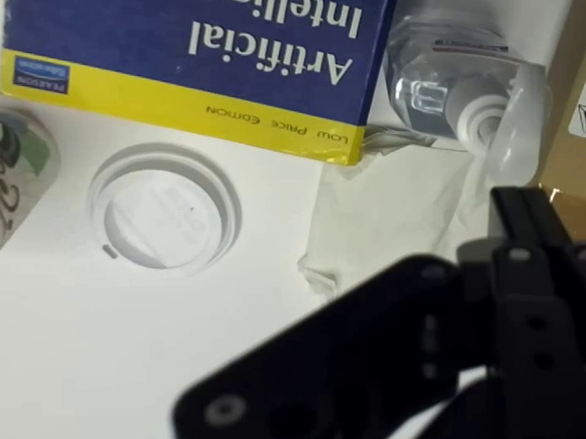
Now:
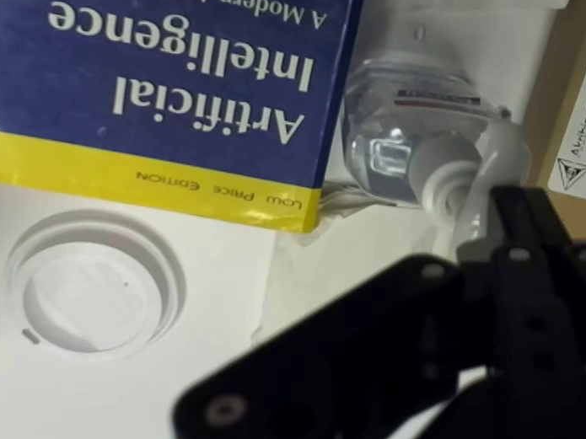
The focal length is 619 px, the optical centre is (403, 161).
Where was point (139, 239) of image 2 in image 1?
[203, 169]
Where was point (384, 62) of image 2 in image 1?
[423, 18]
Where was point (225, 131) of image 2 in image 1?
[283, 71]
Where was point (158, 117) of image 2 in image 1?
[226, 58]
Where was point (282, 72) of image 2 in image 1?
[335, 20]
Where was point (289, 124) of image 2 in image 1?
[339, 67]
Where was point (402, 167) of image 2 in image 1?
[440, 106]
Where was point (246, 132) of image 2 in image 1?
[301, 73]
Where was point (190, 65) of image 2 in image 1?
[255, 12]
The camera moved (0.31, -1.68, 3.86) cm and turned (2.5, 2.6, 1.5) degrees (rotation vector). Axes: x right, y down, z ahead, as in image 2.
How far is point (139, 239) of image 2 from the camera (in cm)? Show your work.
Match in image 1: (203, 169)
Lens distortion: small
With the camera's turn undone = (203, 169) rotated by (-2.5, -2.6, -1.5) degrees = (172, 202)
Disparity in y = 202 - 239 = -37 px
Pixels from centre = 202 - 161 = 41 px
Depth = (focal length × move down - pixels from centre × move ahead) / disparity = (619 × (-1.68) - 41 × 3.86) / (-37) = (-1039.92 - 158.26) / (-37) = -1198.18 / (-37) = 32.4 cm
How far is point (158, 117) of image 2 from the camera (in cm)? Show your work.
Match in image 1: (226, 58)
Lens distortion: small
With the camera's turn undone = (226, 58) rotated by (-2.5, -2.6, -1.5) degrees = (194, 89)
Disparity in x = 194 - 158 = 36 px
Pixels from centre = 194 - 403 = -209 px
Depth = (focal length × move right - pixels from centre × move ahead) / disparity = (619 × 0.31 - (-209) × 3.86) / 36 = (191.89 - (-806.74)) / 36 = 998.63 / 36 = 27.7 cm
